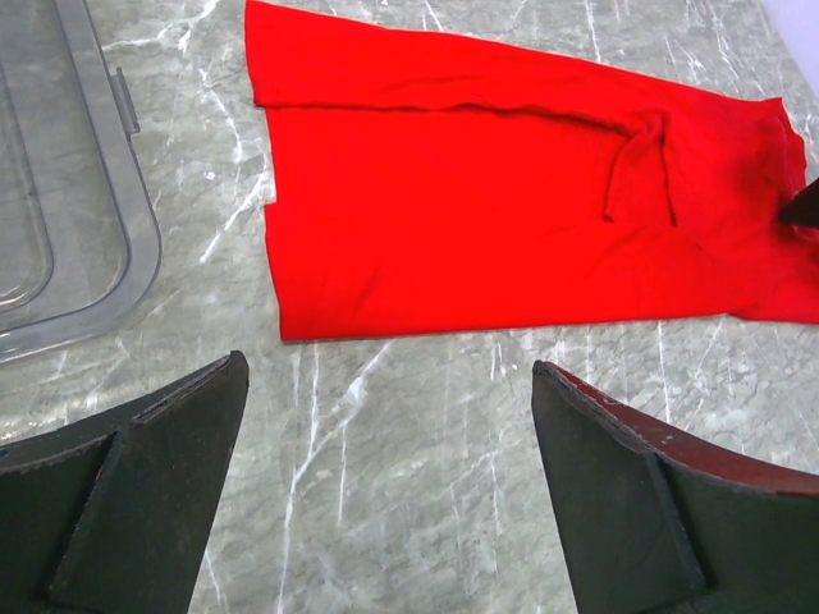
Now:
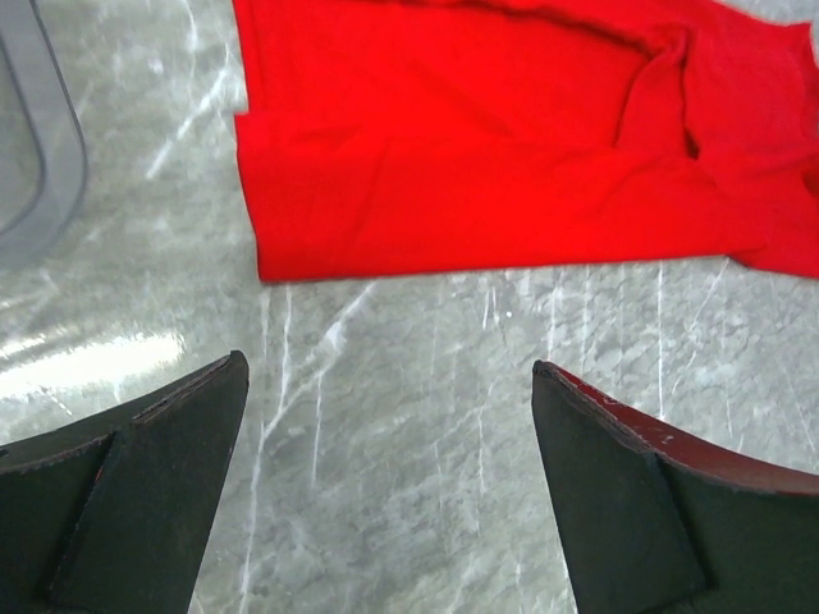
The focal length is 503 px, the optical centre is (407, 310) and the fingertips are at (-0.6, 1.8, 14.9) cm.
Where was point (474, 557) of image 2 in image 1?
[493, 597]
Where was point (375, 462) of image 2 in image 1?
[396, 503]
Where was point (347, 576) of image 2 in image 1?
[372, 611]
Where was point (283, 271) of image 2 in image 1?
[302, 332]
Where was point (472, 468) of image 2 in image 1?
[488, 510]
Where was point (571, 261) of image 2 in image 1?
[569, 318]
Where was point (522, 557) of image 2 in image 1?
[542, 599]
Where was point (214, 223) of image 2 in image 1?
[254, 296]
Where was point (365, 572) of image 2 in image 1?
[389, 608]
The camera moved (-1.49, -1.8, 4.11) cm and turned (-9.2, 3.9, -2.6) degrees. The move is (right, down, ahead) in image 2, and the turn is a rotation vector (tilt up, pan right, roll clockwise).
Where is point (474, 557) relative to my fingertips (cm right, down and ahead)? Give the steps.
Match in image 1: (493, 597)
Lens distortion: small
Corrected for the turn = (493, 597) rotated by (9.2, -3.9, 2.6) degrees = (443, 499)
Disparity in y = 499 - 557 = -58 px
Pixels from centre = 499 - 310 = 189 px
Depth = (focal length · move down - pixels from centre · move ahead) / disparity = (503 · (-1.8) - 189 · 4.11) / (-58) = (-905.4 - 776.79) / (-58) = -1682.19 / (-58) = 29.0 cm
Right of the camera ≈ 3.9 cm
Down from the camera ≈ 14.4 cm
Offset = (right, down, depth) - fingertips = (3.9, 14.4, 29.0) - (-0.6, 1.8, 14.9) = (4.5, 12.6, 14.1) cm
Between the fingers? no
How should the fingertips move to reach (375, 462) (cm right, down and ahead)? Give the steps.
Match in image 1: (396, 503)
Lens distortion: small
Corrected for the turn = (396, 503) rotated by (9.2, -3.9, 2.6) degrees = (356, 414)
Disparity in y = 414 - 462 = -48 px
Pixels from centre = 414 - 310 = 104 px
Depth = (focal length · move down - pixels from centre · move ahead) / disparity = (503 · (-1.8) - 104 · 4.11) / (-48) = (-905.4 - 427.44) / (-48) = -1332.84 / (-48) = 27.8 cm
Right of the camera = (x - centre x) · depth / focal length = (375 - 407) · 27.8 / 503 = -1.8 cm
Down from the camera = (y - centre y) · depth / focal length = (462 - 310) · 27.8 / 503 = 8.4 cm
Offset = (right, down, depth) - fingertips = (-1.8, 8.4, 27.8) - (-0.6, 1.8, 14.9) = (-1.2, 6.6, 12.9) cm
Between the fingers? no
